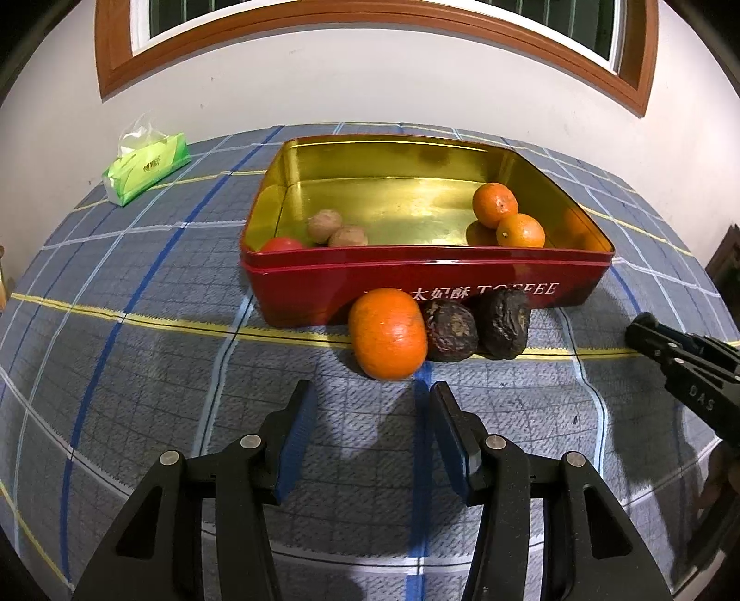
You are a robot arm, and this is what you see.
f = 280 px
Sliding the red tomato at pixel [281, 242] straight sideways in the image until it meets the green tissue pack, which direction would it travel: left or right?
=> left
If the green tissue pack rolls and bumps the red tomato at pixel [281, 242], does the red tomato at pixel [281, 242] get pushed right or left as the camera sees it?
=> right
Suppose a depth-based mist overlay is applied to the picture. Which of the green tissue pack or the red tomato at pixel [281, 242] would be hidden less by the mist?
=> the red tomato
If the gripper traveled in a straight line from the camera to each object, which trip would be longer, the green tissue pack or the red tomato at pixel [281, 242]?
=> the green tissue pack
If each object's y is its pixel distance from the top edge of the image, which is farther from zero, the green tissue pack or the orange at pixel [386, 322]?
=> the orange
